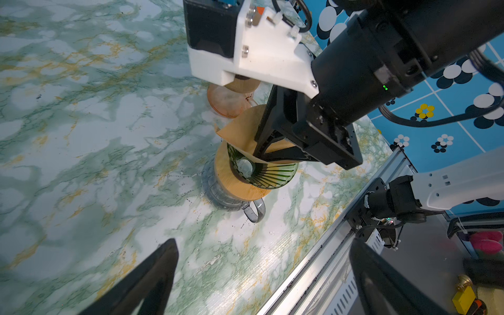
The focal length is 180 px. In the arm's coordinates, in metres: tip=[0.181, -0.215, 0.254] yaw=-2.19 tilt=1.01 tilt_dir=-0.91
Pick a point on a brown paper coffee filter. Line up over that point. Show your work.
Brown paper coffee filter: at (239, 131)
Going straight down, the gripper lands at: (199, 245)
Offset right in the picture ≈ 0.005 m
Offset up in the picture ≈ 0.109 m
Picture right, in the arm's axes = (cos(yaw), sin(yaw)) = (cos(-2.19), sin(-2.19)) = (-0.580, -0.814)
Picture up, in the arm's axes = (-sin(yaw), cos(yaw)) = (0.814, -0.580)
Move = offset right × picture right + offset up × picture up = 0.005 × (-0.580, -0.814) + 0.109 × (0.814, -0.580) = (0.086, -0.067) m
Target = tip + move = (0.181, -0.215) + (0.086, -0.067) = (0.267, -0.282) m
Length of the move = √(0.086² + (-0.067)²) = 0.109 m
Lined up before moving (within 0.02 m)? 0.109 ≥ 0.02, so no
